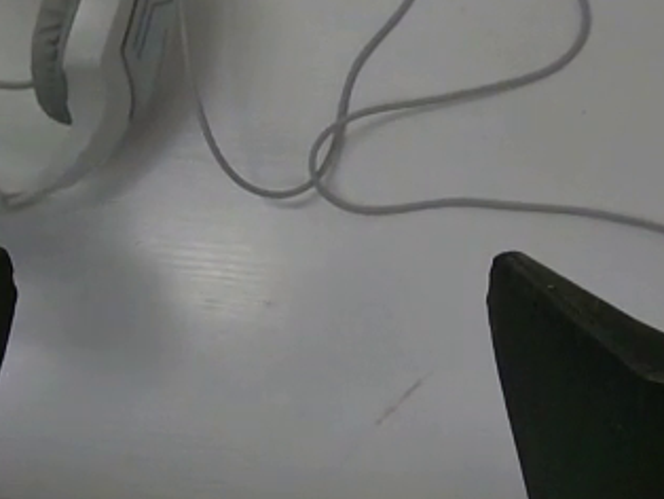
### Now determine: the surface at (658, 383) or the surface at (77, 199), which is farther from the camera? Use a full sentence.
Comparing the surface at (77, 199) and the surface at (658, 383), the more distant object is the surface at (77, 199).

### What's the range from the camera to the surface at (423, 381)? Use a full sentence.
Relative to the camera, the surface at (423, 381) sits at a depth of 46.4 centimeters.

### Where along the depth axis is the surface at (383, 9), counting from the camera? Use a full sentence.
Relative to the camera, the surface at (383, 9) sits at a depth of 49.0 centimeters.

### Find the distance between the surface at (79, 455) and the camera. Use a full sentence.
The surface at (79, 455) is at a depth of 47.5 centimeters.

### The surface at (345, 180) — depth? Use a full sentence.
From the lens, the surface at (345, 180) is about 48.0 centimeters away.

